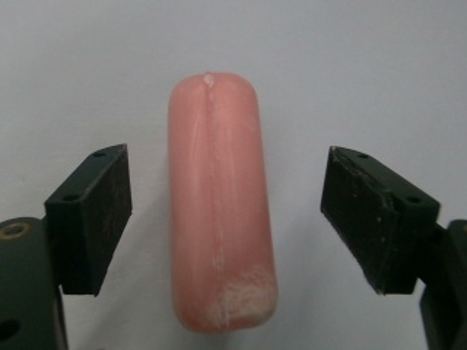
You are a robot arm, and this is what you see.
| the pink sausage located at x=222, y=203 maximum length | 7.7 cm |
| width of the pink sausage located at x=222, y=203 in scene | 2.9 cm |
| the pink sausage located at x=222, y=203 depth estimate | 8.9 cm |
